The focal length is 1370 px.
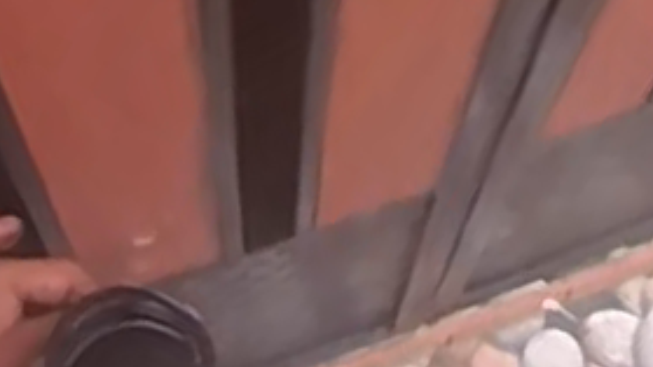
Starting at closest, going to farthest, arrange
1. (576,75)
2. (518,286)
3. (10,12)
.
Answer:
(10,12) < (576,75) < (518,286)

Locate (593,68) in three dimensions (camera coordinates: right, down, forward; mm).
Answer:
(177, -76, 929)

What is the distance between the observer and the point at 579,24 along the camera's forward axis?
33.19 inches

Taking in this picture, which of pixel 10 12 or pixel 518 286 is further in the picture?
pixel 518 286

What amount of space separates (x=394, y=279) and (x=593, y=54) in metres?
0.451

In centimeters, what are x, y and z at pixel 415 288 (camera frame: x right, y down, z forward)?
(8.4, 10.0, 130.5)

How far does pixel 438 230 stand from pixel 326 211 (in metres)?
0.196

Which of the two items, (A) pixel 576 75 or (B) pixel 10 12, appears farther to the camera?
(A) pixel 576 75

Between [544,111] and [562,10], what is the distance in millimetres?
160

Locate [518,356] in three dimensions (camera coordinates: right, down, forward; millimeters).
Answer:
(208, 188, 1510)

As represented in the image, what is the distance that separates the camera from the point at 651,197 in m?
1.398

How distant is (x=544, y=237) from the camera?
4.528 ft

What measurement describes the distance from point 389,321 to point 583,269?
253 millimetres

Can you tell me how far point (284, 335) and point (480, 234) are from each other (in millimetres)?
245

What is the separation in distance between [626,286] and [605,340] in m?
0.065

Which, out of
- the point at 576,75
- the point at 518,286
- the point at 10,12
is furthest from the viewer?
the point at 518,286

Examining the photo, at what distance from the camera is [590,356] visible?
1.531m

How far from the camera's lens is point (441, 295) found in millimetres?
1362

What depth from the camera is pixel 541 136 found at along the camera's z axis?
1032mm

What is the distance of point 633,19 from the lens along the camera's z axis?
34.39 inches

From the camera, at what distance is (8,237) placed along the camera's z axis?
458 millimetres

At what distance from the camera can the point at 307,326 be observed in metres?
1.350

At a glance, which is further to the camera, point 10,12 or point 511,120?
point 511,120
